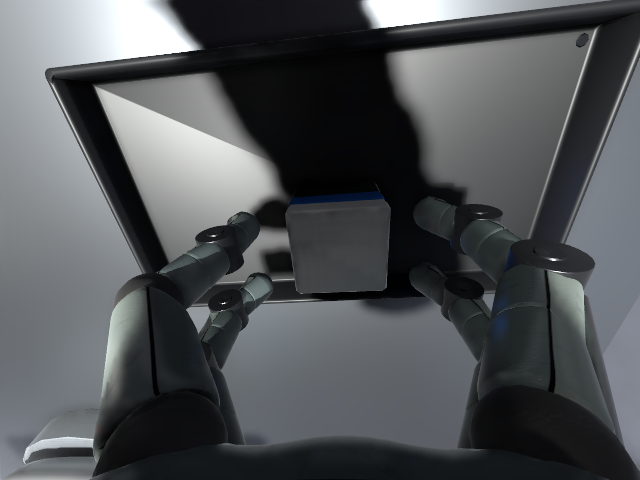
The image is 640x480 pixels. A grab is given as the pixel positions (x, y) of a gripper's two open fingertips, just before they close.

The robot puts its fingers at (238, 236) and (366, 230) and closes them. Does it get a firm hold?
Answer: No

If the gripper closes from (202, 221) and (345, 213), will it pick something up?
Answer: No

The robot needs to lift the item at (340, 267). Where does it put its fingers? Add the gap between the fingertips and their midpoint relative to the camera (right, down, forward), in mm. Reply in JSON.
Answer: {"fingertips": [[278, 232], [398, 225]], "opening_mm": 73, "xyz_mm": [11, -7, 156]}

